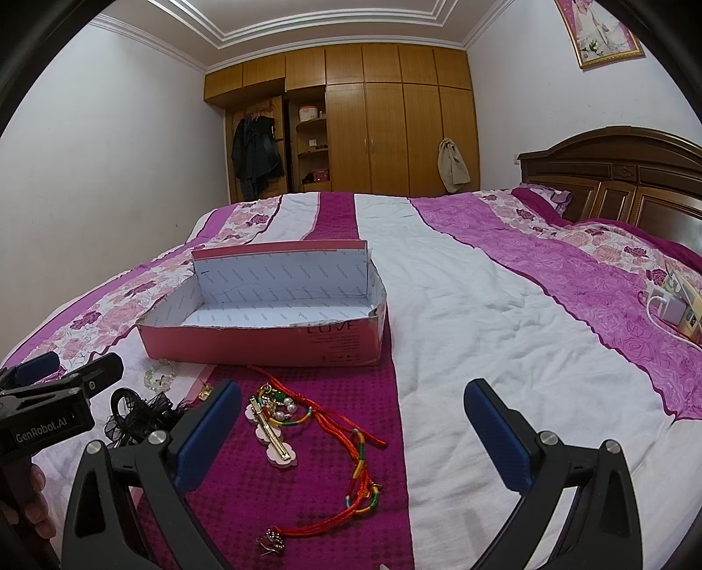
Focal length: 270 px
Where along the depth axis is pixel x=259, y=119, counting from the camera, in meters? 2.467
Which is nearest the camera out of pixel x=142, y=330 and pixel x=354, y=157? pixel x=142, y=330
Along the viewing direction, how far away is pixel x=390, y=347, in meters? 0.267
Which is further off, pixel x=334, y=145 or pixel x=415, y=211? pixel x=334, y=145
Depth reading at pixel x=433, y=261, in meters? 0.522
Checking: how far is pixel x=390, y=347 from pixel x=433, y=261, in meters? 0.313
Pixel x=415, y=211 from pixel x=354, y=157, distance, in meters? 1.638
